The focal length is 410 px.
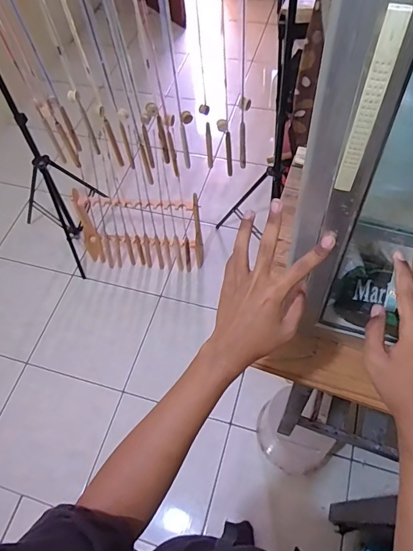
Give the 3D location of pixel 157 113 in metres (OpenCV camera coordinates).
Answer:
(-0.139, -0.462, 1.161)

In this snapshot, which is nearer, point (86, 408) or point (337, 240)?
point (337, 240)

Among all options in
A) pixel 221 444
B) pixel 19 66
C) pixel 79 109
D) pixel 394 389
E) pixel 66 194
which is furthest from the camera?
pixel 66 194

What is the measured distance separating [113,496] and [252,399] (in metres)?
1.00

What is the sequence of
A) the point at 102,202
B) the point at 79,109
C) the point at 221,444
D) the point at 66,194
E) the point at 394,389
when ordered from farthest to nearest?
the point at 66,194 → the point at 102,202 → the point at 221,444 → the point at 79,109 → the point at 394,389

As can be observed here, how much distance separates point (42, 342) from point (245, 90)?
1132 millimetres

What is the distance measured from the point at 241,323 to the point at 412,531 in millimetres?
239

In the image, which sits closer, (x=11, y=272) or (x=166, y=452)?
(x=166, y=452)

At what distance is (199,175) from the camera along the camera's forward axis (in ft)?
5.86

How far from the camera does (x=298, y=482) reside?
1270 mm

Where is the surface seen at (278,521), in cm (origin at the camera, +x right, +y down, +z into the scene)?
(21.7, 74.4, 123.5)

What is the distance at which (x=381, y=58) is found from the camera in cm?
24.8

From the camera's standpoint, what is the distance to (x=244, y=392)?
1362mm

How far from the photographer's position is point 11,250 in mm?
1788

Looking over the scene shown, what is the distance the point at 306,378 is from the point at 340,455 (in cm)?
83.1

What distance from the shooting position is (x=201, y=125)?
1179 mm

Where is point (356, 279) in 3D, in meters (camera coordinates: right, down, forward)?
(0.217, 0.005, 0.590)

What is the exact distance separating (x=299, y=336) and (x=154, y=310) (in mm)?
979

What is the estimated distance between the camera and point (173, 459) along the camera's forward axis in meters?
0.42

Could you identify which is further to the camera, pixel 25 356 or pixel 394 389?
pixel 25 356

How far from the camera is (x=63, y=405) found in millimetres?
1442

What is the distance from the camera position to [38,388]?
147.3cm

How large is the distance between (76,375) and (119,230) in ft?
1.84
